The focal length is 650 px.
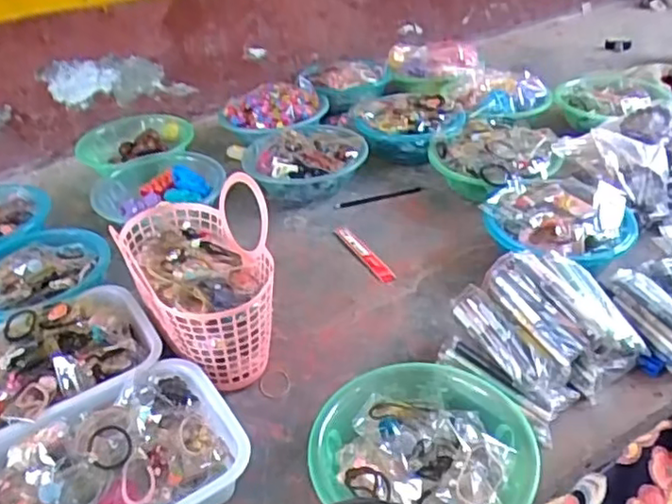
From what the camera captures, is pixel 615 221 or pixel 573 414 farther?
pixel 615 221

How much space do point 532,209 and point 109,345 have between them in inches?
26.35

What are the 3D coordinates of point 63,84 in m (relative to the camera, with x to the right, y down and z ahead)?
(-0.614, -0.378, 1.476)

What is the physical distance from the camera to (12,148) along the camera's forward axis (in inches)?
57.71

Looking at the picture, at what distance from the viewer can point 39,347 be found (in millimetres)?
837

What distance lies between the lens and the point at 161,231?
0.961 meters

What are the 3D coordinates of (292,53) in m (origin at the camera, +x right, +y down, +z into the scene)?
(-0.121, -0.548, 1.805)

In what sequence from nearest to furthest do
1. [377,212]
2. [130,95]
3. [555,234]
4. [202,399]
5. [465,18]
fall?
[202,399], [555,234], [377,212], [130,95], [465,18]

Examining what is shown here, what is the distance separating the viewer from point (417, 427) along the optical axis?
29.23 inches

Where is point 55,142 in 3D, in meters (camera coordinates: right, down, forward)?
(-0.654, -0.256, 1.525)

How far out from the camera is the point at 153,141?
1.472 m

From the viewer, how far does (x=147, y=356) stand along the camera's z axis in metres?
0.838

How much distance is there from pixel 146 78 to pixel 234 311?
1000 millimetres

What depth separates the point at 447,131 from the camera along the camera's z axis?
133.3cm

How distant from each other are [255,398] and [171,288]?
18.5 centimetres

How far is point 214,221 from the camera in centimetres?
96.2

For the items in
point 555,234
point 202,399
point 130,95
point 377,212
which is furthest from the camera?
point 130,95

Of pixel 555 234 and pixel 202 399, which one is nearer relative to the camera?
pixel 202 399

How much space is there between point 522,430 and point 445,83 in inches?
42.79

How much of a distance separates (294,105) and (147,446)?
94.6 cm

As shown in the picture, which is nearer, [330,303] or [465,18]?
[330,303]

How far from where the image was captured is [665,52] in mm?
1791

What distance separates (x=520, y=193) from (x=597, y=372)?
1.177ft
